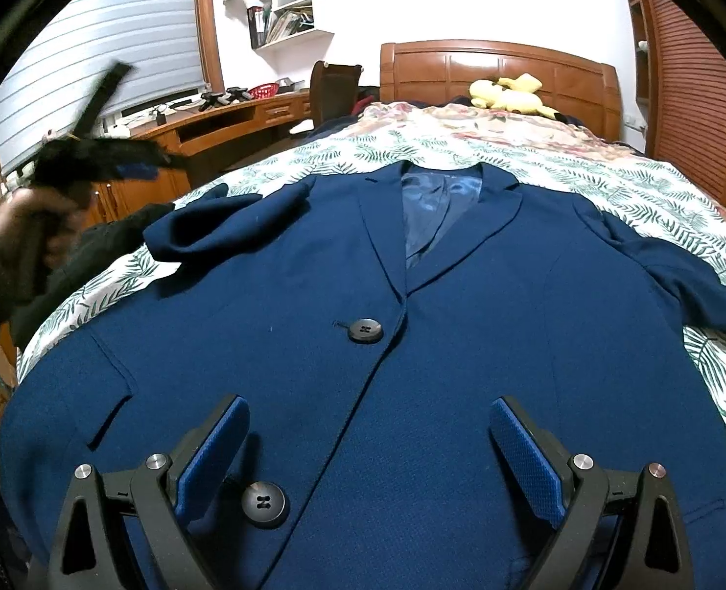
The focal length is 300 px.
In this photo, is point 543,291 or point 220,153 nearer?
point 543,291

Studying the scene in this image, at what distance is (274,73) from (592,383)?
245.2cm

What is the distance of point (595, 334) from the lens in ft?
0.46

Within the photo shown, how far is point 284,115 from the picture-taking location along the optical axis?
1.50 m

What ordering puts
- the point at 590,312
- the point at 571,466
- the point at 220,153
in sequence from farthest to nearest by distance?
the point at 220,153 > the point at 590,312 > the point at 571,466

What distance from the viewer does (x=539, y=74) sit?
113.2 centimetres

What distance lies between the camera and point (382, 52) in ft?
4.75

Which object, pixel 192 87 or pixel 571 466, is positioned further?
pixel 192 87

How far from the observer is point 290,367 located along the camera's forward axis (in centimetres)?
14.2

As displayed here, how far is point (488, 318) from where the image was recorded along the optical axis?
160 mm

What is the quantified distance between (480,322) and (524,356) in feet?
0.10

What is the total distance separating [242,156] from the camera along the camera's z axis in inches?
53.83

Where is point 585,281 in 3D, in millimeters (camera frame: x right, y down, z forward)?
(160, -12, 176)

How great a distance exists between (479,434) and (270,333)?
0.383 ft

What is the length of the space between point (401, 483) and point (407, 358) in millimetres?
62

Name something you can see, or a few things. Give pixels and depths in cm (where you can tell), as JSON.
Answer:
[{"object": "yellow plush toy", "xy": [509, 97]}, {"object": "headboard", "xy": [500, 63], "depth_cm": 120.9}, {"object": "louvred wardrobe", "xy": [705, 102]}, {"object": "navy blazer", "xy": [470, 347], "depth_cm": 14.5}, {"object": "leaf-print bedspread", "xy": [593, 176]}]

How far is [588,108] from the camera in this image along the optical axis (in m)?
1.09

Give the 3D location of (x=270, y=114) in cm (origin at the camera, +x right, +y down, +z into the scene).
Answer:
(-50.6, -99.6, 141.3)
